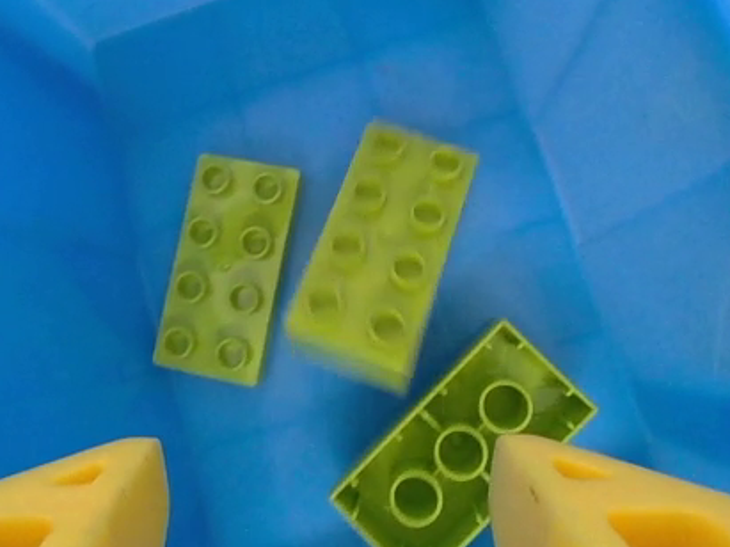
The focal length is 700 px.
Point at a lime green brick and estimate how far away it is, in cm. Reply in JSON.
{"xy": [416, 499], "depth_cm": 17.0}
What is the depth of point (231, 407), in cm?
20.5
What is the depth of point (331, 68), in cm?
21.9
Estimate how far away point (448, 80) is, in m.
0.21
